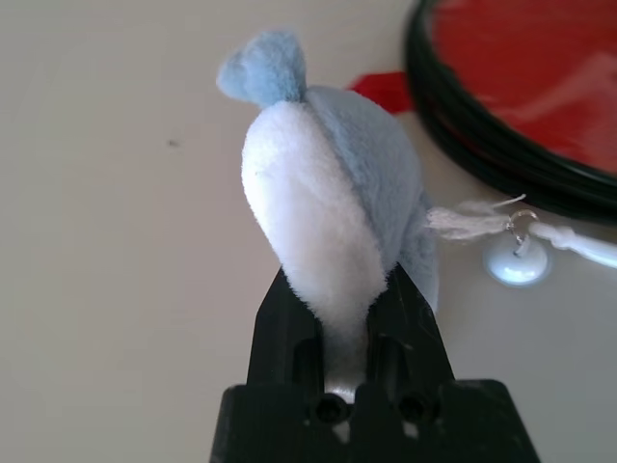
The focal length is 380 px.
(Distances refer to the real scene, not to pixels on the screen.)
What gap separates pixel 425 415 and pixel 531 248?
119 millimetres

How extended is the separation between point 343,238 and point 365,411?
0.038m

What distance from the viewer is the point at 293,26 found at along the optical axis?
24.0 centimetres

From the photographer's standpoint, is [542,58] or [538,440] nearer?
[538,440]

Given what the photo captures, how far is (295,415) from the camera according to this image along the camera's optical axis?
60mm

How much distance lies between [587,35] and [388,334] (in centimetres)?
20.0

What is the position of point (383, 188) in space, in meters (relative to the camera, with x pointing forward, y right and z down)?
(0.096, 0.019, -0.011)

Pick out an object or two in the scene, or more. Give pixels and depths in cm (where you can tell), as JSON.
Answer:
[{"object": "small white disc", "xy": [515, 260], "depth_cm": 15.3}, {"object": "white string", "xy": [578, 240]}, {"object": "plush toy", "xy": [318, 173], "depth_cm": 8.6}]

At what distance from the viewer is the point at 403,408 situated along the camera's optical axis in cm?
6.5

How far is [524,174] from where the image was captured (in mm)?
155

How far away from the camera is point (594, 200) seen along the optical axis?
146mm

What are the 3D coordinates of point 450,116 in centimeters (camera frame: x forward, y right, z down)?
(17.2, 6.5, -5.4)

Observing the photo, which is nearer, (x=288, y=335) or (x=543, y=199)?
(x=288, y=335)

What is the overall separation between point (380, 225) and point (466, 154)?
10.0cm

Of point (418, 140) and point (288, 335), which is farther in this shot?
point (418, 140)

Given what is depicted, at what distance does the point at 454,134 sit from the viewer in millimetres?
174

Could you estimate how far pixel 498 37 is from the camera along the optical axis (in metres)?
0.194

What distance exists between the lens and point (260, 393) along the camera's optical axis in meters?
0.063
